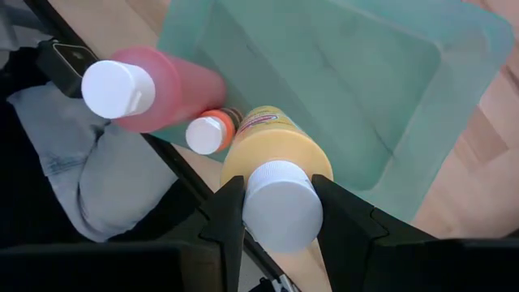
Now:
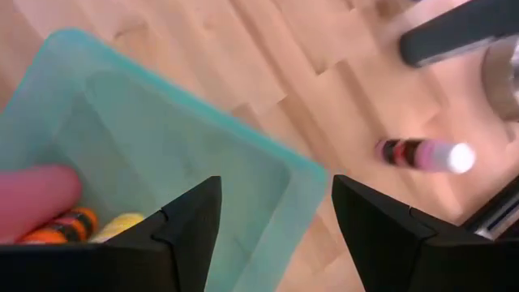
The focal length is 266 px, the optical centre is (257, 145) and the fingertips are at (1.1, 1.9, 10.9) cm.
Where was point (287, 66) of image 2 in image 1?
out of view
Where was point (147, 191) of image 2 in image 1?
[287, 93]
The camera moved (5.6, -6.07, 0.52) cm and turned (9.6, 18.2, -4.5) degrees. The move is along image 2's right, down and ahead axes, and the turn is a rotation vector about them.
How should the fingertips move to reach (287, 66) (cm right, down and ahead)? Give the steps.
Same point in image 1: out of view, so can't triangulate
Estimated depth ≈ 29.9 cm
Right of the camera = (x - centre x) * depth / focal length = (287 - 257) * 29.9 / 266 = 3.4 cm
Down from the camera = (y - centre y) * depth / focal length = (66 - 145) * 29.9 / 266 = -8.9 cm
Offset = (right, down, depth) - fingertips = (3.4, -8.9, 29.9) - (1.1, 1.9, 10.9) = (2.3, -10.8, 19.0) cm
Would closing now pinch that exact spot? no
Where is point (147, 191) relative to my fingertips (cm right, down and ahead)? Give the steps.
Same point in image 1: (287, 93)
Lens distortion: small
Without the rotation = (287, 93) rotated by (-9.6, -18.2, 4.5) degrees = (204, 137)
Parallax in x = 204 - 147 = 57 px
Pixels from centre = 204 - 257 = -53 px
Depth = (focal length * move right - pixels from centre * move ahead) / parallax = (266 * 5.6 - (-53) * 0.52) / 57 = (1489.6 - (-27.56)) / 57 = 1517.16 / 57 = 26.6 cm
Right of the camera = (x - centre x) * depth / focal length = (147 - 257) * 26.6 / 266 = -11.0 cm
Down from the camera = (y - centre y) * depth / focal length = (191 - 145) * 26.6 / 266 = 4.6 cm
Offset = (right, down, depth) - fingertips = (-11.0, 4.6, 26.6) - (1.1, 1.9, 10.9) = (-12.1, 2.7, 15.7) cm
Would closing now pinch that exact spot? no
